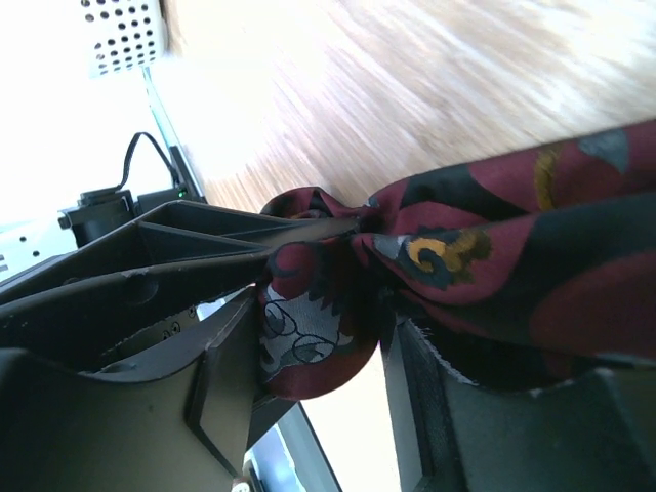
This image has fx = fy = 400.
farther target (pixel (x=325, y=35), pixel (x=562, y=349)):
pixel (x=325, y=35)
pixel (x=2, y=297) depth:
10cm
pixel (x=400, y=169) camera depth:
13cm
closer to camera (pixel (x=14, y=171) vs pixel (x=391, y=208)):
pixel (x=391, y=208)
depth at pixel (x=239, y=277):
12cm
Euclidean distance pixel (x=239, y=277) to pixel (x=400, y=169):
6cm
